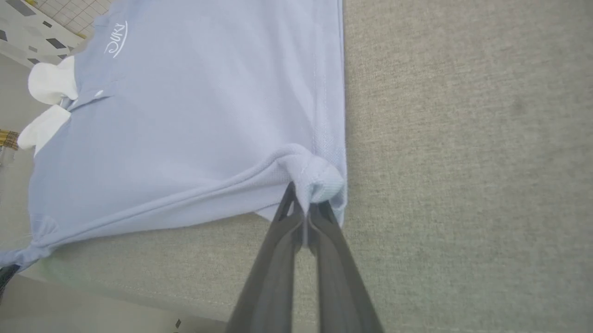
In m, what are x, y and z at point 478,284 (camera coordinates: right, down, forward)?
(0.079, 0.052, 0.098)

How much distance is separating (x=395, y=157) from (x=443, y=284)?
0.210 feet

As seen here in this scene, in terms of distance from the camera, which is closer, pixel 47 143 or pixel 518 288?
pixel 518 288

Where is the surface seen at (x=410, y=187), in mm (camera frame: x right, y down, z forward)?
(58, 11, 117)

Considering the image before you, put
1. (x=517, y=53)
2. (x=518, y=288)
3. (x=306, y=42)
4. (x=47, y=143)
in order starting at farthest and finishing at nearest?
(x=47, y=143), (x=306, y=42), (x=517, y=53), (x=518, y=288)

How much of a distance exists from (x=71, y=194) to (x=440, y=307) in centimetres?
34.8

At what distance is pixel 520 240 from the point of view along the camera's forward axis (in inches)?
3.74

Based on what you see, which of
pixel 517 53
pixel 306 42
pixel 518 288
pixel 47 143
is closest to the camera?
pixel 518 288

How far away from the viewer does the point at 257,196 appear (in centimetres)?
14.2

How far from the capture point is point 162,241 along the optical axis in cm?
18.7

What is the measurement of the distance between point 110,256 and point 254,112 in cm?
20.3

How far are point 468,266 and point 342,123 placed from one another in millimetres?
93

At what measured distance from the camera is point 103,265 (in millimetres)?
219

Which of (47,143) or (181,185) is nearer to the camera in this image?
(181,185)

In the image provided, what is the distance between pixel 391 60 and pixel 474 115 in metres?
0.055

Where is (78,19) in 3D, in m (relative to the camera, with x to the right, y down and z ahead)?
(-1.021, -0.680, 1.001)

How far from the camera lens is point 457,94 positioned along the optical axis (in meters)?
0.120

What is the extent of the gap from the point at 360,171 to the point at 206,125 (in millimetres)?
132

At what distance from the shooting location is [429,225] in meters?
0.109

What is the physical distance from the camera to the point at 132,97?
24.4 cm

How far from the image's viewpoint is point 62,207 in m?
0.244

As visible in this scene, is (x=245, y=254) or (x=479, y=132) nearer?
(x=479, y=132)

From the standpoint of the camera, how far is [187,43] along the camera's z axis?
0.741 feet
